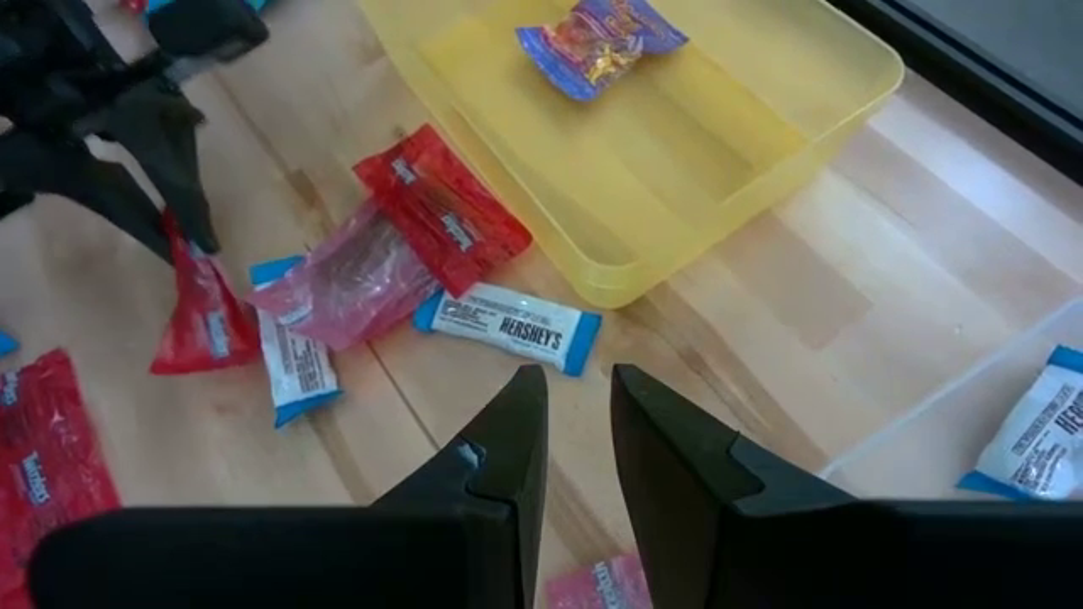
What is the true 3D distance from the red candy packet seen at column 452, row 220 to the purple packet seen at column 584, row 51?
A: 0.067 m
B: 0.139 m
B
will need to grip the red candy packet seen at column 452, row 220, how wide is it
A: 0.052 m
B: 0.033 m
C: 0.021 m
A
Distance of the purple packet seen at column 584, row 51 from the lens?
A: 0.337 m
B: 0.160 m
A
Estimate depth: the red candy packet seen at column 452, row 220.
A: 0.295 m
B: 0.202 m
A
